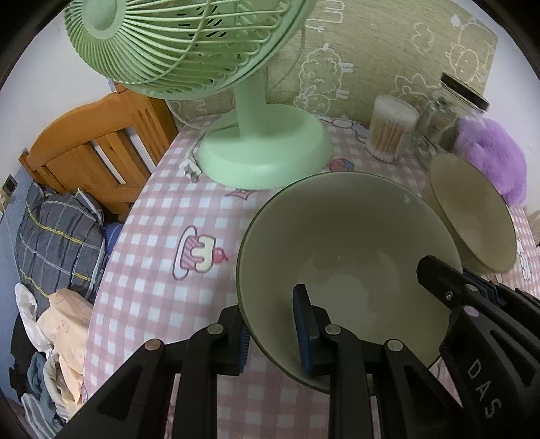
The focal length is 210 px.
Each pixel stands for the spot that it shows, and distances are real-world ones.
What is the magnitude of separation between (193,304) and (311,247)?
0.107 m

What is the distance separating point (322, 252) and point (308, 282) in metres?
0.022

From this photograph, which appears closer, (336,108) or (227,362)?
(227,362)

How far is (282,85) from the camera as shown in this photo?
255 mm

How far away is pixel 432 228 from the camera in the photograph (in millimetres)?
103

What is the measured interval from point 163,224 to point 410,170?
0.308m

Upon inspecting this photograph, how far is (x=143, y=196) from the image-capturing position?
0.221 metres

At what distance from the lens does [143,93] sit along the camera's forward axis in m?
0.119

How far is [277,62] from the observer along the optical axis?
0.221 meters

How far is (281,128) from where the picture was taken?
23.2cm

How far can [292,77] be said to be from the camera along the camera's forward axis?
242mm

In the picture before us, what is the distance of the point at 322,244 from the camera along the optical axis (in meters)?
0.139

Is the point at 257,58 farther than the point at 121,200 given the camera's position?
No

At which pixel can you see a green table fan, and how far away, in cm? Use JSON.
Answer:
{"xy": [263, 148], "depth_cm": 21.6}

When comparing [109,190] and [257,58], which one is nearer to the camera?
[257,58]

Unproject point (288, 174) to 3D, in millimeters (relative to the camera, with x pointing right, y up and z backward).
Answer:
(17, 64, -209)

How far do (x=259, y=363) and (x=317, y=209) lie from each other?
118 millimetres

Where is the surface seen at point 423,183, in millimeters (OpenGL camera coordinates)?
(196, 69, -210)
